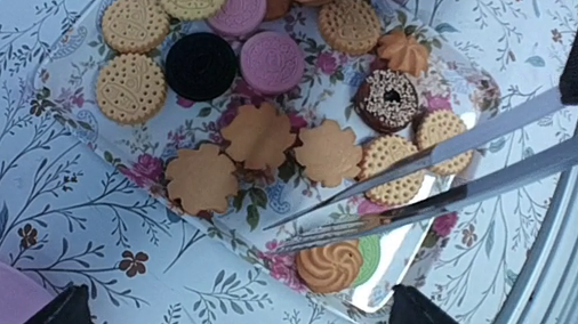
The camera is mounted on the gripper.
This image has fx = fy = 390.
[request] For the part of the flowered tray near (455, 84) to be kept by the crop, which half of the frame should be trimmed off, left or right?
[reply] left
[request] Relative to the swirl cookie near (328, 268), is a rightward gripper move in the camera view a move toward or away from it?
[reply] toward
